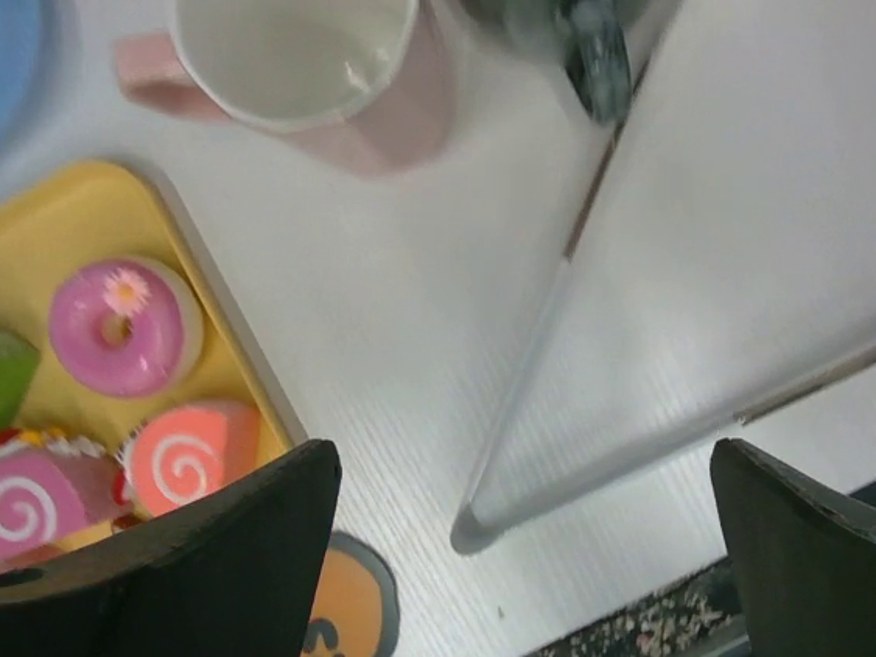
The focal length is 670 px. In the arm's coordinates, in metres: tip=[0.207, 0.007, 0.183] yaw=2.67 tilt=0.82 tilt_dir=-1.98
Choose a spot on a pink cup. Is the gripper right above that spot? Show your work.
Pink cup: at (293, 61)
Where the gripper would land: (553, 385)
Offset right in the image: about -0.096 m
Offset up in the image: about 0.129 m
Image right, in the arm's axes = (cos(yaw), sin(yaw)) = (cos(2.67), sin(2.67)) = (-0.891, 0.454)
Image up, in the arm's axes = (-sin(yaw), cos(yaw)) = (-0.454, -0.891)
Move = offset right * image right + offset up * image up = -0.096 * (-0.891, 0.454) + 0.129 * (-0.454, -0.891) = (0.027, -0.159) m
New position = tip + move = (0.207, 0.007) + (0.027, -0.159) = (0.234, -0.152) m
Length of the move = sqrt(0.027^2 + (-0.159)^2) = 0.161 m
Lined up (within 0.02 m)? 0.161 >= 0.02, so no
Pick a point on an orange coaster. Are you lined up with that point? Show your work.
Orange coaster: at (352, 631)
Where the gripper would land: (553, 385)
Offset right in the image: about -0.104 m
Offset up in the image: about -0.128 m
Image right, in the arm's axes = (cos(yaw), sin(yaw)) = (cos(2.67), sin(2.67)) = (-0.891, 0.454)
Image up, in the arm's axes = (-sin(yaw), cos(yaw)) = (-0.454, -0.891)
Move = offset right * image right + offset up * image up = -0.104 * (-0.891, 0.454) + (-0.128) * (-0.454, -0.891) = (0.151, 0.067) m
New position = tip + move = (0.207, 0.007) + (0.151, 0.067) = (0.358, 0.074) m
Length of the move = sqrt(0.151^2 + 0.067^2) = 0.165 m
Lined up (within 0.02 m)? 0.165 >= 0.02, so no
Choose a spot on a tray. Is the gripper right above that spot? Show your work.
Tray: at (91, 217)
Where the gripper would land: (553, 385)
Offset right in the image: about -0.233 m
Offset up in the image: about 0.084 m
Image right, in the arm's axes = (cos(yaw), sin(yaw)) = (cos(2.67), sin(2.67)) = (-0.891, 0.454)
Image up, in the arm's axes = (-sin(yaw), cos(yaw)) = (-0.454, -0.891)
Move = offset right * image right + offset up * image up = -0.233 * (-0.891, 0.454) + 0.084 * (-0.454, -0.891) = (0.169, -0.181) m
New position = tip + move = (0.207, 0.007) + (0.169, -0.181) = (0.376, -0.174) m
Length of the move = sqrt(0.169^2 + (-0.181)^2) = 0.248 m
Lined up (within 0.02 m)? 0.248 >= 0.02, so no
